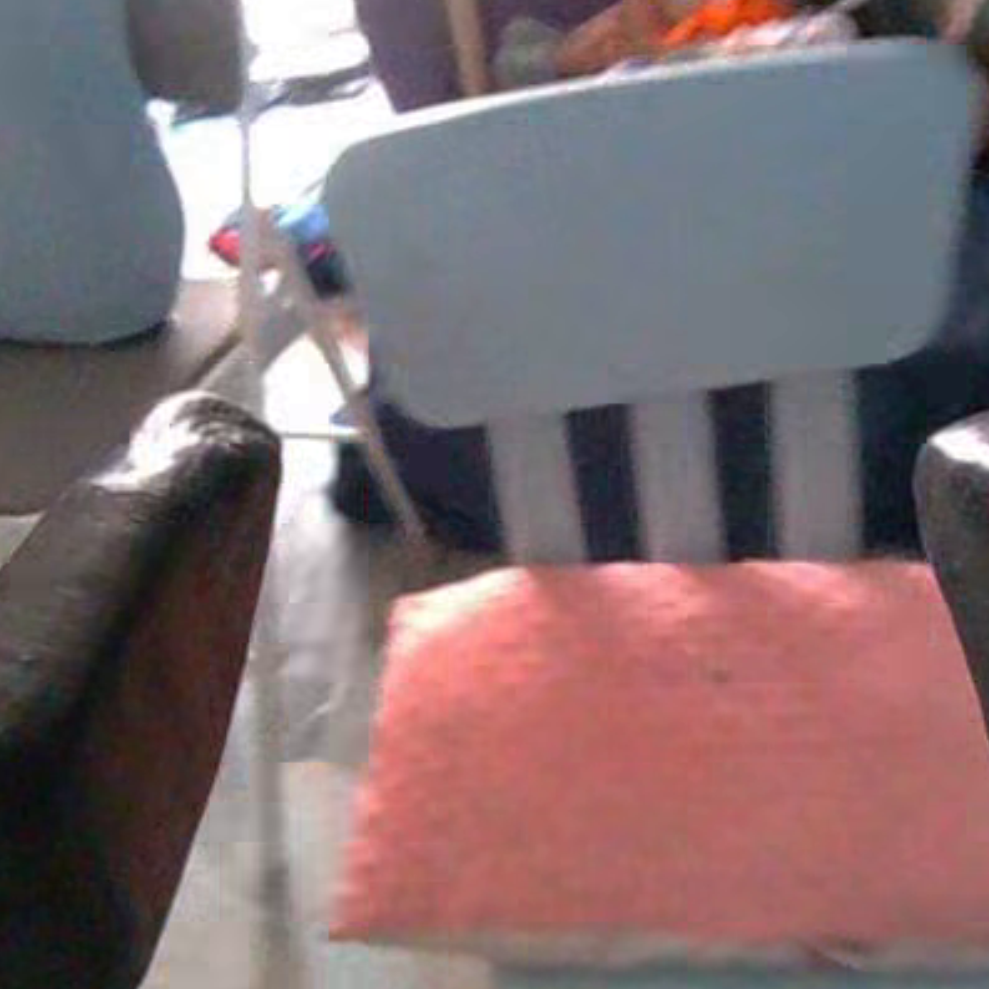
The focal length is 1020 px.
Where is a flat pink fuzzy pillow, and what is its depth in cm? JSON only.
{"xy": [693, 738], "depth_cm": 52.9}
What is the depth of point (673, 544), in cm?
65.6
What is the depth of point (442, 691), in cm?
58.0
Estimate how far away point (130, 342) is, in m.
0.868
